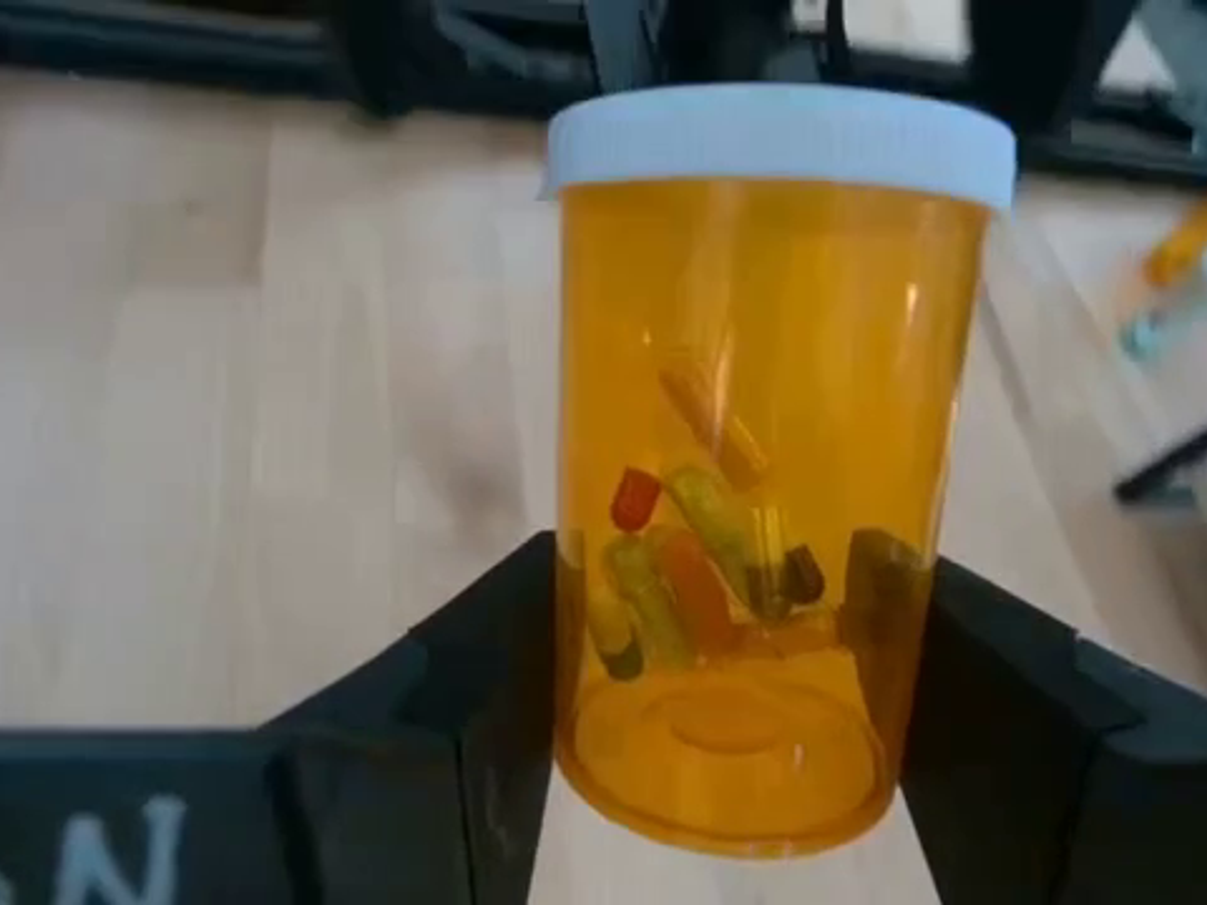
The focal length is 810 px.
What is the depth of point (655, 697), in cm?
7.6
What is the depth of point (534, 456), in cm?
30.7
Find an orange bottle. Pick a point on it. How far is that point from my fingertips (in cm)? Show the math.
Where the fingertips would meet: at (704, 578), depth ≈ 10.9 cm
Orange bottle: at (768, 453), depth ≈ 7.0 cm
Ahead = object depth − fingertip depth = 7.0 − 10.9 = -3.9 cm
Right of the fingertips ≈ 0.2 cm
Down from the fingertips ≈ -1.7 cm
Distance = √(ahead² + right² + down²) = √((-3.9)² + 0.2² + (-1.7)²) = 4.3 cm
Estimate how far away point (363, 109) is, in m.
0.373
